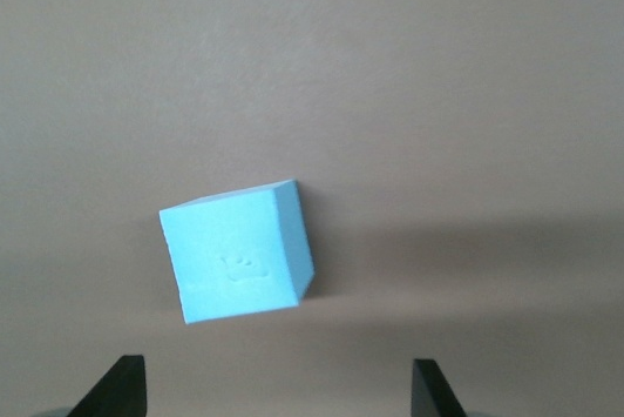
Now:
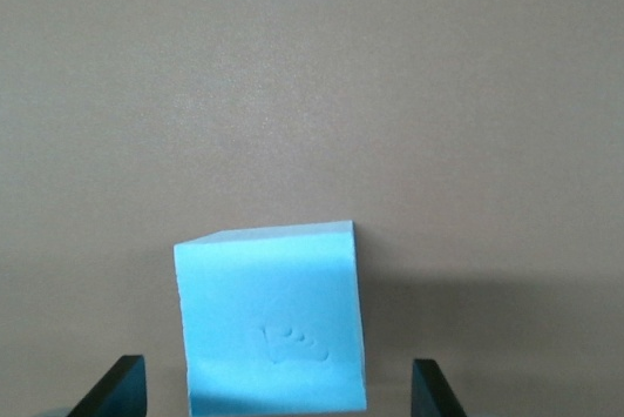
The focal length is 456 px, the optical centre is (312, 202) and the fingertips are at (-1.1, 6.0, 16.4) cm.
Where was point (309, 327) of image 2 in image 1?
[253, 255]
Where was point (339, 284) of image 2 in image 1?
[271, 223]
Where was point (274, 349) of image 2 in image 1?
[232, 272]
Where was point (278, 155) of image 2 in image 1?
[235, 137]
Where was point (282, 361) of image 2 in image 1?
[238, 279]
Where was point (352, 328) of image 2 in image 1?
[284, 256]
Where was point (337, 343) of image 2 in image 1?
[273, 264]
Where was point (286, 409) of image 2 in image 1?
[246, 310]
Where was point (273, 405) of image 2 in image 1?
[237, 308]
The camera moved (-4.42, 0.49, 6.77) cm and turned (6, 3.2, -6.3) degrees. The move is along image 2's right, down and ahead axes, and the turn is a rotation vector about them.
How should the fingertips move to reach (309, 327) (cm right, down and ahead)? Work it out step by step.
Same point in image 1: (253, 255)
Lens distortion: small
Without the rotation = (253, 255) rotated by (-6, -3.2, 6.3) degrees = (217, 296)
Shift in x = 217 − 309 = -92 px
Pixels from centre = 217 − 312 = -95 px
Depth = (focal length × move right − pixels from centre × move ahead) ÷ shift = (456 × (-4.42) − (-95) × 6.77) ÷ (-92) = (-2015.52 − (-643.15)) ÷ (-92) = -1372.37 ÷ (-92) = 14.9 cm
Right of the camera = (x − centre x) × depth ÷ focal length = (309 − 312) × 14.9 ÷ 456 = -0.1 cm
Down from the camera = (y − centre y) × depth ÷ focal length = (327 − 202) × 14.9 ÷ 456 = 4.1 cm
From the fingertips = (right, down, depth) − fingertips = (-0.1, 4.1, 14.9) − (-1.1, 6.0, 16.4) = (1.0, -1.9, -1.5) cm
Would closing now pinch that exact spot? no
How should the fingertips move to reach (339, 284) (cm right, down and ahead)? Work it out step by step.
Same point in image 1: (271, 223)
Lens distortion: small
Without the rotation = (271, 223) rotated by (-6, -3.2, 6.3) degrees = (240, 265)
Shift in x = 240 − 339 = -99 px
Pixels from centre = 240 − 312 = -72 px
Depth = (focal length × move right − pixels from centre × move ahead) ÷ shift = (456 × (-4.42) − (-72) × 6.77) ÷ (-99) = (-2015.52 − (-487.44)) ÷ (-99) = -1528.08 ÷ (-99) = 15.4 cm
Right of the camera = (x − centre x) × depth ÷ focal length = (339 − 312) × 15.4 ÷ 456 = 0.9 cm
Down from the camera = (y − centre y) × depth ÷ focal length = (284 − 202) × 15.4 ÷ 456 = 2.8 cm
From the fingertips = (right, down, depth) − fingertips = (0.9, 2.8, 15.4) − (-1.1, 6.0, 16.4) = (2.0, -3.2, -1.0) cm
Would closing now pinch that exact spot? no
